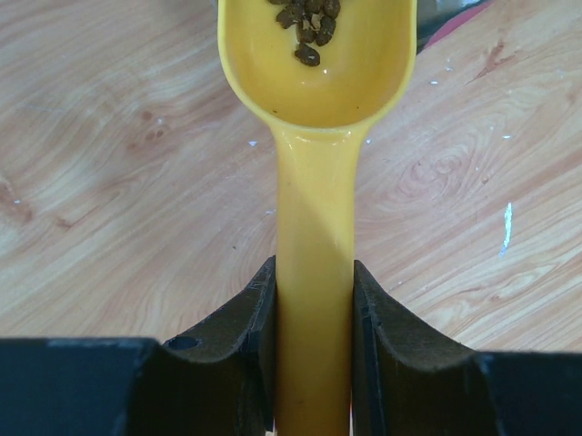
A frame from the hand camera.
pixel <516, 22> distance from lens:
20.9 centimeters
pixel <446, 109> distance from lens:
21.9 centimeters
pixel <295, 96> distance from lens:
12.2 centimeters
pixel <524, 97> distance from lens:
21.7 centimeters
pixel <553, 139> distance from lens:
22.2 centimeters
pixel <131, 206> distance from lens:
23.0 centimeters
